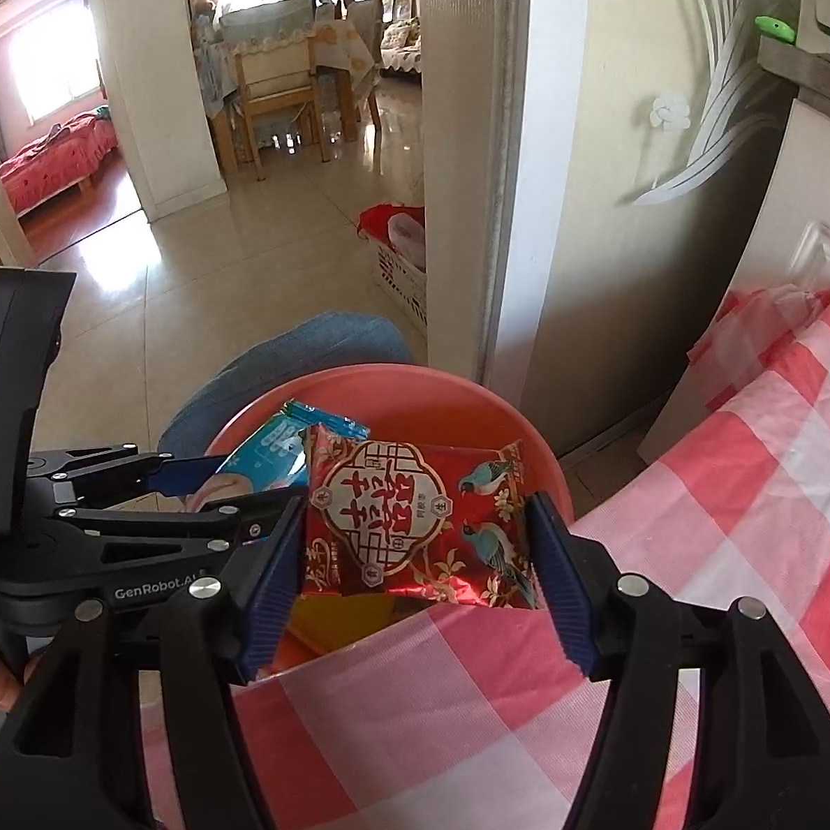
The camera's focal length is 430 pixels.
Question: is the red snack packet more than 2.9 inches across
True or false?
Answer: False.

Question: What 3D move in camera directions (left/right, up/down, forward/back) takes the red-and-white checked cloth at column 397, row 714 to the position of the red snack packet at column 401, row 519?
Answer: Right: 0.1 inches, up: 2.7 inches, forward: 0.1 inches.

